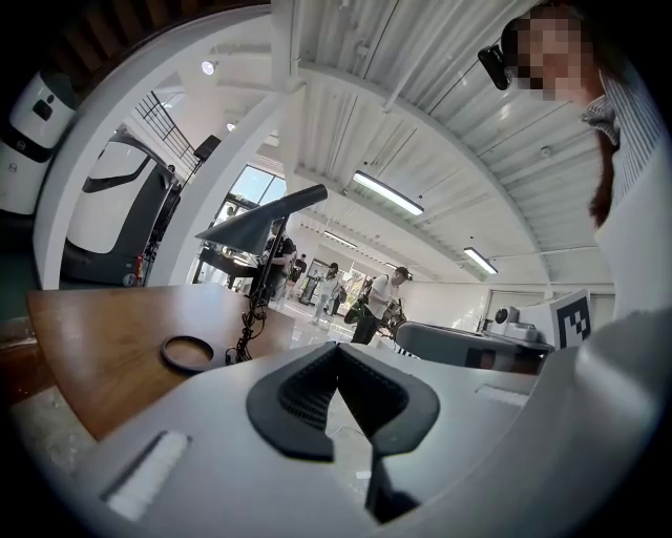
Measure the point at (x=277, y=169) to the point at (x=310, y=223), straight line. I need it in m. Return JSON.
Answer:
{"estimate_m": 3.98}
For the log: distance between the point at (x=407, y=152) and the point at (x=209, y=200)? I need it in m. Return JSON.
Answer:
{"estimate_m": 2.27}
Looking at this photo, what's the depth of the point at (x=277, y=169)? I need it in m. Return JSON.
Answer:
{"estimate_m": 6.47}
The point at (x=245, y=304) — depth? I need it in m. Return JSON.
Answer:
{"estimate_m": 0.91}
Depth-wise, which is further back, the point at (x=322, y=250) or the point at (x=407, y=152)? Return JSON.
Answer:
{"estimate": "point at (x=322, y=250)"}
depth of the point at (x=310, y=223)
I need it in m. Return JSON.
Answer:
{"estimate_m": 4.94}
